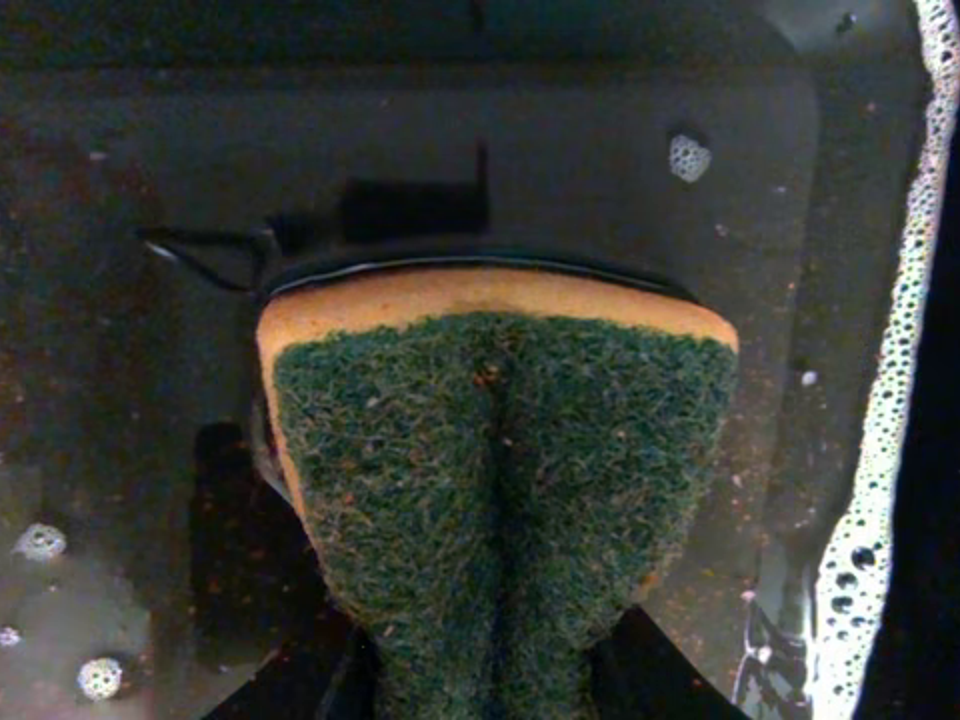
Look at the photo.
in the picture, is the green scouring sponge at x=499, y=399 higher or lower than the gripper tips Higher.
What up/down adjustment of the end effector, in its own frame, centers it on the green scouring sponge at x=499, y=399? Up 3.4 centimeters.
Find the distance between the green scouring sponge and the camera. About 7.7 centimeters.
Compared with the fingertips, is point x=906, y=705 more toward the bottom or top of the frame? Bottom.
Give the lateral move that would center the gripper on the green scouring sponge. Right 0.3 centimeters.
